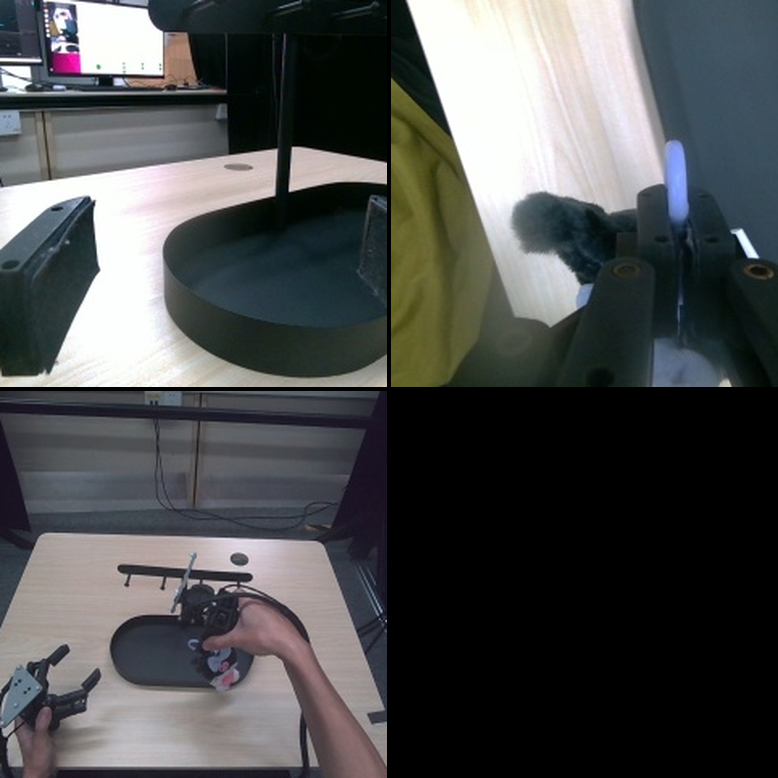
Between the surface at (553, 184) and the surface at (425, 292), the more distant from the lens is the surface at (425, 292).
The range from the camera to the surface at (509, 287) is 27.6 cm.
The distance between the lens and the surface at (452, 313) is 35.4 cm.
